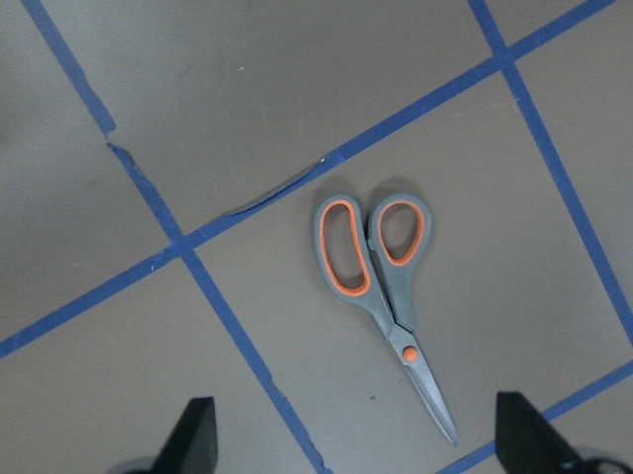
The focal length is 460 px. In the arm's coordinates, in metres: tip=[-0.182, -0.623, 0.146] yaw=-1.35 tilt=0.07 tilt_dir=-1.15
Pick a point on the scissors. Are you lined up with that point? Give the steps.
Scissors: at (386, 296)
Going straight down, the gripper lands at: (322, 305)
Gap right in the image ≈ 0.043 m
Gap up in the image ≈ 0.006 m
Image right, in the arm's axes = (cos(yaw), sin(yaw)) = (cos(-1.35), sin(-1.35)) = (0.219, -0.976)
Image up, in the arm's axes = (-sin(yaw), cos(yaw)) = (0.976, 0.219)
Move = gap right × image right + gap up × image up = 0.043 × (0.219, -0.976) + 0.006 × (0.976, 0.219) = (0.015, -0.041) m
New position = tip + move = (-0.182, -0.623) + (0.015, -0.041) = (-0.167, -0.664) m
Distance to move = √(0.015² + (-0.041)²) = 0.044 m
Lined up (within 0.02 m)? 0.044 ≥ 0.02, so no
